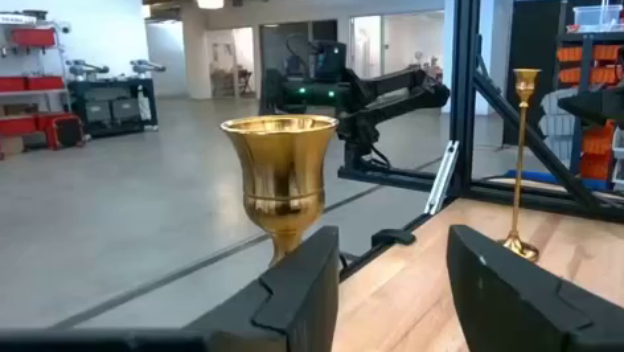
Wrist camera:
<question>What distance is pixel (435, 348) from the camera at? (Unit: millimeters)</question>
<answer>It's about 381 millimeters away.</answer>
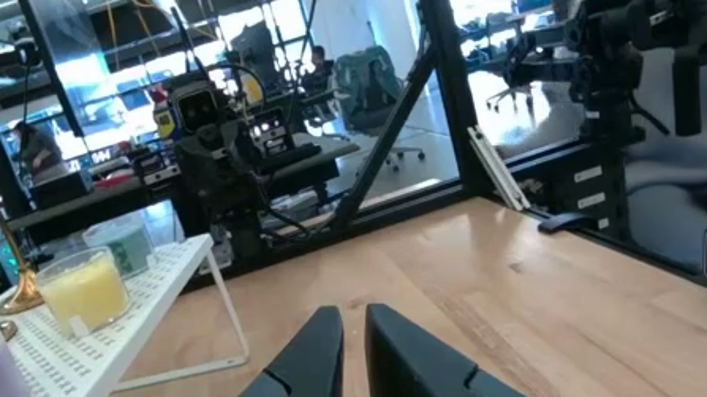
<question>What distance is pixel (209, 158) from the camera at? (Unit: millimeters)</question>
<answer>It's about 542 millimeters away.</answer>
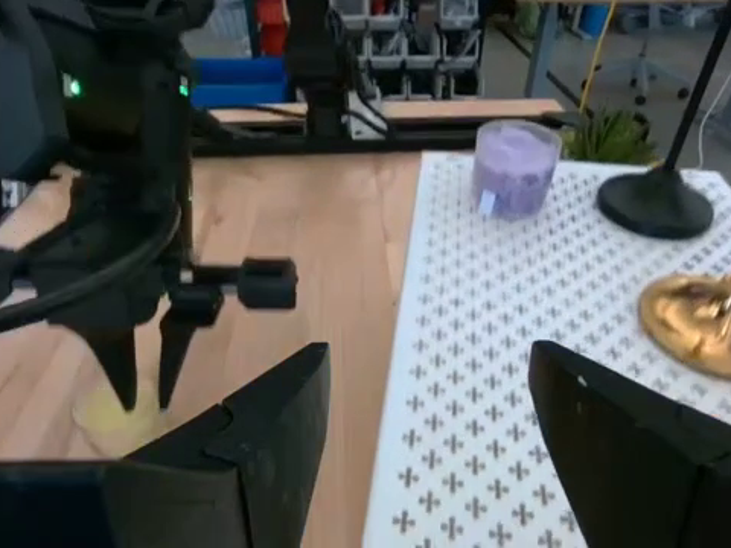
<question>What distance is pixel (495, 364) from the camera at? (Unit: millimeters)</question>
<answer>It's about 215 millimeters away.</answer>
